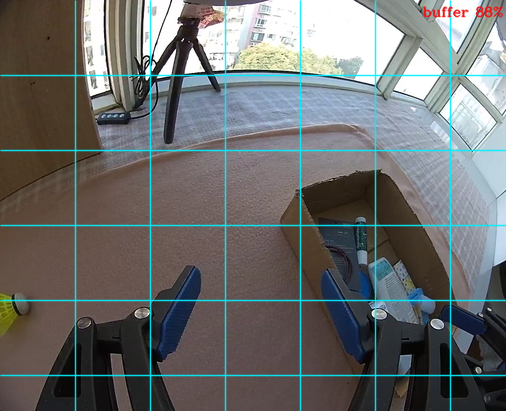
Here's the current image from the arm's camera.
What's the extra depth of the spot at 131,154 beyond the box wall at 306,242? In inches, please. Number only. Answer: 2.7
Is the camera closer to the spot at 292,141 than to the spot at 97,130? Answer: No.
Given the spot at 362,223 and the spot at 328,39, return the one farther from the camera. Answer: spot at 328,39
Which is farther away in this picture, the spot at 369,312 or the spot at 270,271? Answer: spot at 270,271
